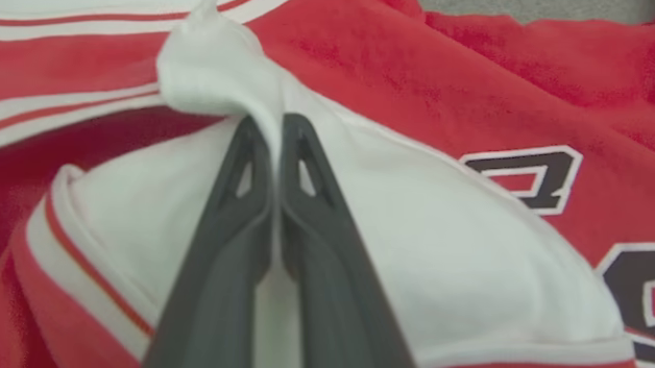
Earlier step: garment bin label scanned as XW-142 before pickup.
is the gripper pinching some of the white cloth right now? Yes, a fold of it is pinched between the jaws.
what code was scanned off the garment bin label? The bin label was scanned as XW-142.
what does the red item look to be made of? Soft woven or knit fabric
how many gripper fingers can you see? There are two gripper fingers in view.
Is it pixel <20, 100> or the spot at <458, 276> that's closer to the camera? spot at <458, 276>
